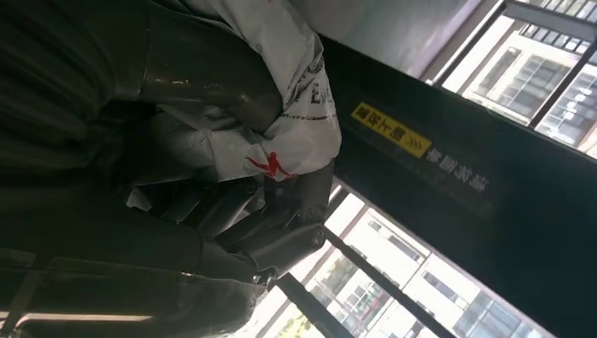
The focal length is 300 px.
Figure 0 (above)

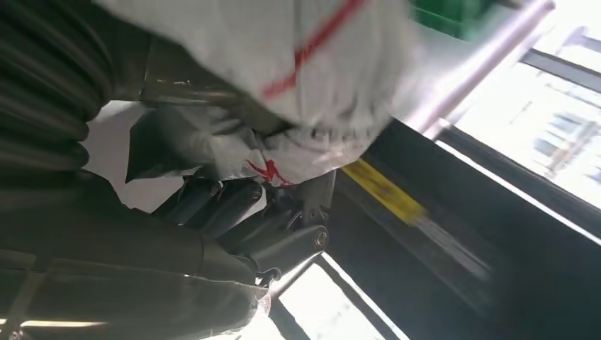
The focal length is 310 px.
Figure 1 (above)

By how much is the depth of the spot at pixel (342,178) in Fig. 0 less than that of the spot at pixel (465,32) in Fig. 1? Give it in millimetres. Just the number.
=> 106
